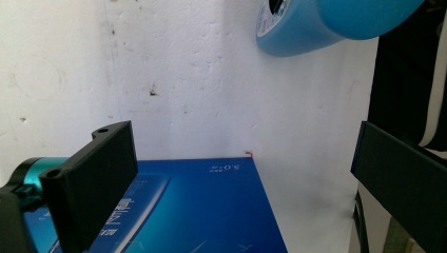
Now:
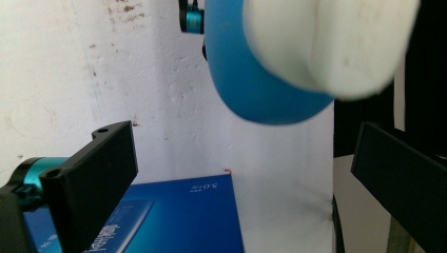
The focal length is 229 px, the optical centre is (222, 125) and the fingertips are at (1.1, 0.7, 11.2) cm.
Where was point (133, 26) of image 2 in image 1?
out of view
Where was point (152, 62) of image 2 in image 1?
[179, 25]
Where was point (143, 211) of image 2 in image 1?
[159, 188]
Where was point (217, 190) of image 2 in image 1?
[240, 172]
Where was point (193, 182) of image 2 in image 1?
[212, 162]
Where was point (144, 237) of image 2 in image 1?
[163, 215]
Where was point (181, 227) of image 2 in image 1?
[205, 206]
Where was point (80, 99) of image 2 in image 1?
[95, 60]
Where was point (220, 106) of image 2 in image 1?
[249, 82]
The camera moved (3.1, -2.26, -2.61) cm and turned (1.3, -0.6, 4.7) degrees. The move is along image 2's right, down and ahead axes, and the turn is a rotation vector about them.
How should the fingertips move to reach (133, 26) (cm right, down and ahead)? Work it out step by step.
Match in image 1: out of view, so can't triangulate
Estimated depth: about 26.1 cm
Right of the camera = (x - centre x) * depth / focal length = (133 - 222) * 26.1 / 229 = -10.1 cm
Down from the camera = (y - centre y) * depth / focal length = (26 - 125) * 26.1 / 229 = -11.3 cm
Offset = (right, down, depth) - fingertips = (-10.1, -11.3, 26.1) - (1.1, 0.7, 11.2) = (-11.2, -12.0, 14.9) cm
Would the fingertips close on that exact spot? no
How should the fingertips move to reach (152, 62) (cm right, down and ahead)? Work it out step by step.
Match in image 1: (179, 25)
Lens distortion: small
Without the rotation = (179, 25) rotated by (-1.3, 0.6, -4.7) degrees = (174, 35)
Parallax in y = 35 - 62 = -27 px
Pixels from centre = 35 - 125 = -90 px
Depth = (focal length * move down - pixels from centre * move ahead) / parallax = (229 * (-2.26) - (-90) * (-2.61)) / (-27) = (-517.54 - 234.9) / (-27) = -752.44 / (-27) = 27.9 cm
Right of the camera = (x - centre x) * depth / focal length = (152 - 222) * 27.9 / 229 = -8.5 cm
Down from the camera = (y - centre y) * depth / focal length = (62 - 125) * 27.9 / 229 = -7.7 cm
Offset = (right, down, depth) - fingertips = (-8.5, -7.7, 27.9) - (1.1, 0.7, 11.2) = (-9.6, -8.4, 16.7) cm
Would the fingertips close on that exact spot? no
